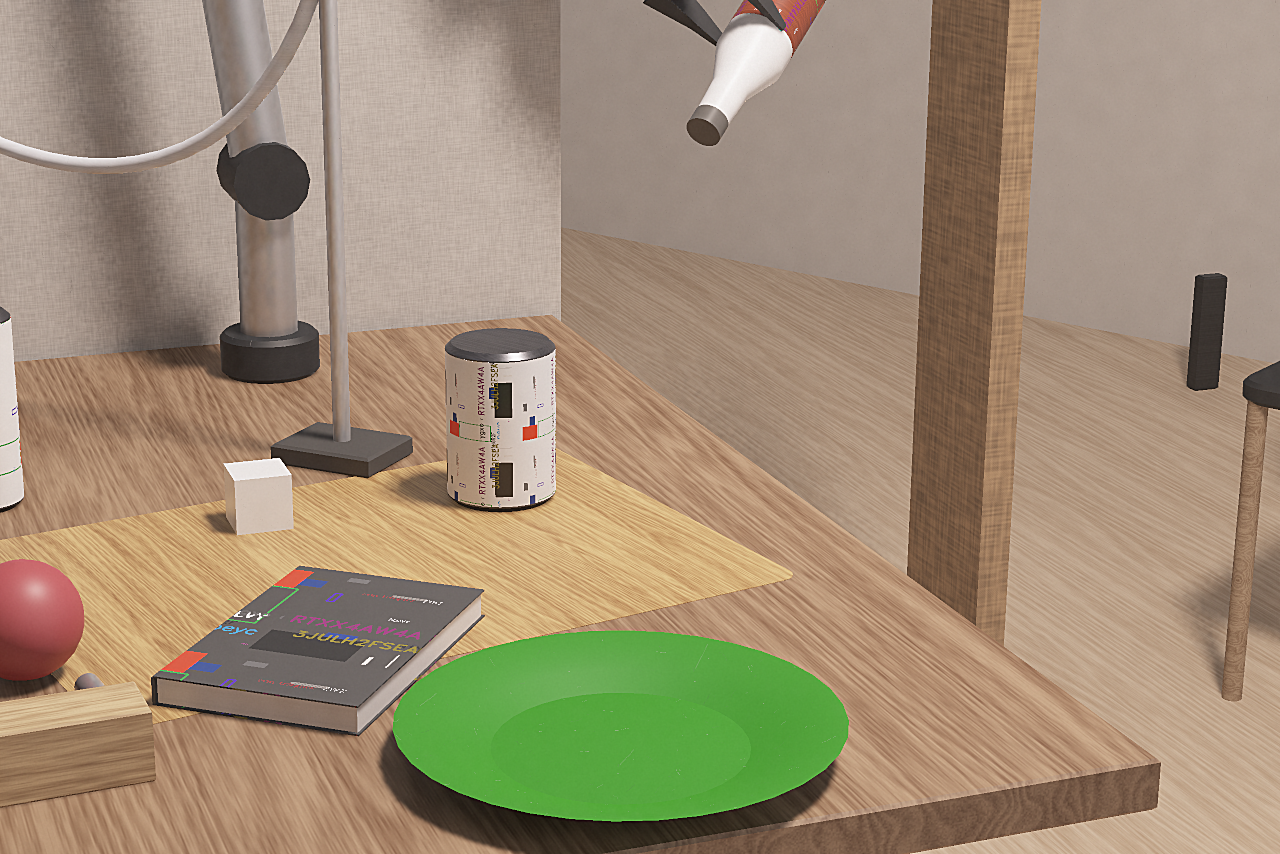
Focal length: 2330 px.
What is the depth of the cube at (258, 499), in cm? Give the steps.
Real span ≈ 4.8 cm
Edge pixels: (256, 460), (261, 532)
Span in pixels = √((261 − 256)² + (532 − 460)²) = 72 px
Distance = focal length × real span / span in pixels = 2330 × 4.8 / 72 = 155.3 cm
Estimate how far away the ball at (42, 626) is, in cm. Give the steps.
Real span ≈ 6.2 cm
Edge pixels: (42, 562), (42, 676)
Span in pixels = 676 − 562 = 114 px
Distance = focal length × real span / span in pixels = 2330 × 6.2 / 114 = 126.7 cm
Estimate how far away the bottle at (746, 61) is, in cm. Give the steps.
Real span ≈ 5.8 cm
Edge pixels: (717, 43), (776, 80)
Span in pixels = √((776 − 717)² + (80 − 43)²) = 70 px
Distance = focal length × real span / span in pixels = 2330 × 5.8 / 70 = 193.1 cm
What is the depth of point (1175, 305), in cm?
502.9
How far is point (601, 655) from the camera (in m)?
1.29
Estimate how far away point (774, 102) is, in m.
5.59
